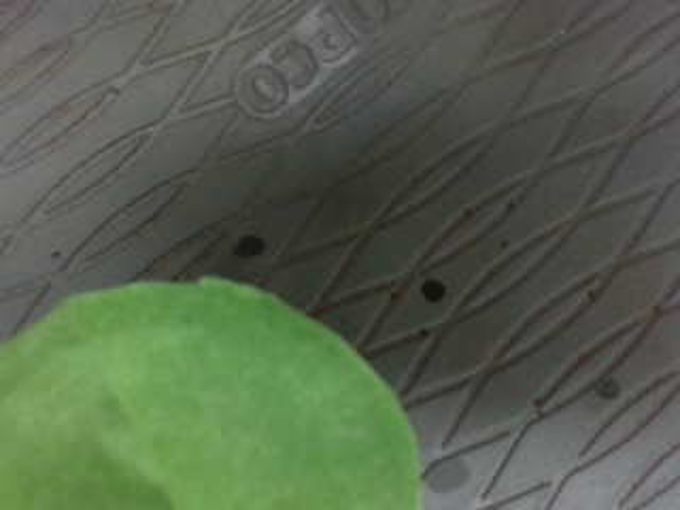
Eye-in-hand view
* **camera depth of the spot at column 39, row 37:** 10.7 centimetres.
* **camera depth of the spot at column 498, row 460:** 10.5 centimetres.
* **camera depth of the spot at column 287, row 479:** 6.5 centimetres.
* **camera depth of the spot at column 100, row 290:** 10.5 centimetres.
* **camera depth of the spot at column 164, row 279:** 10.5 centimetres.
